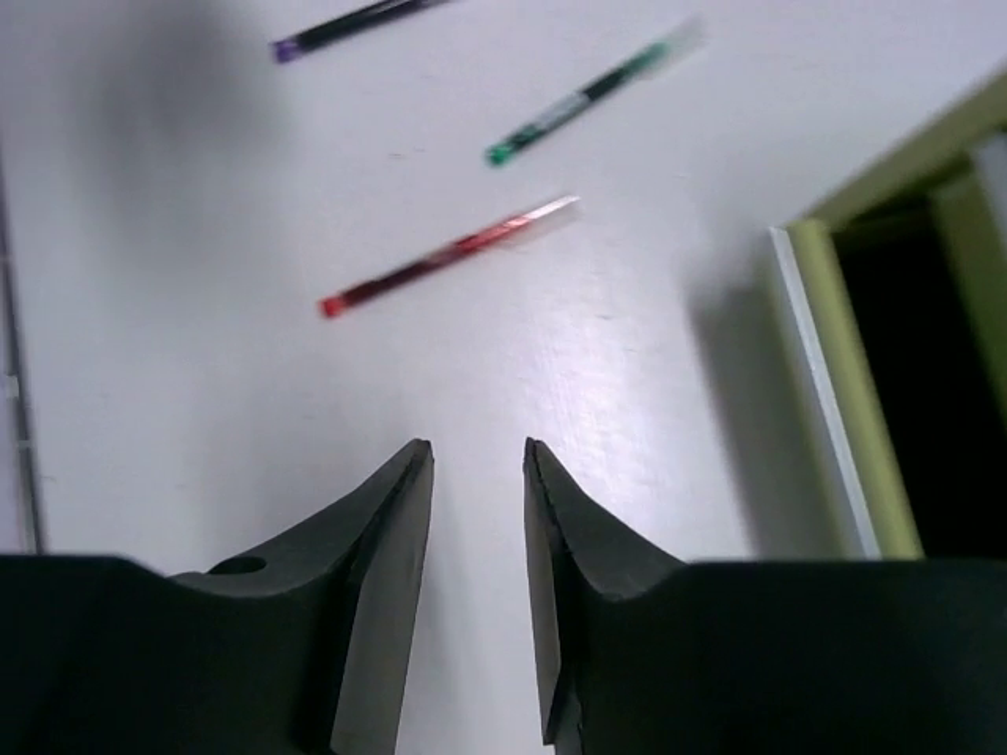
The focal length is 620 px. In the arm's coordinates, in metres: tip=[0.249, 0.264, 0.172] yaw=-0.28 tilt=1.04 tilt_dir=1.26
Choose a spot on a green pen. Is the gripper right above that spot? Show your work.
Green pen: at (686, 35)
Going straight down, the gripper lands at: (478, 468)
Offset right in the picture ≈ 0.113 m
Offset up in the picture ≈ 0.240 m
Picture right, in the arm's axes = (cos(yaw), sin(yaw)) = (cos(-0.28), sin(-0.28)) = (0.961, -0.276)
Picture up, in the arm's axes = (-sin(yaw), cos(yaw)) = (0.276, 0.961)
Move = offset right × picture right + offset up × picture up = 0.113 × (0.961, -0.276) + 0.240 × (0.276, 0.961) = (0.175, 0.199) m
New position = tip + move = (0.249, 0.264) + (0.175, 0.199) = (0.424, 0.463) m
Distance to move = √(0.175² + 0.199²) = 0.265 m
Lined up (within 0.02 m)? 0.265 ≥ 0.02, so no
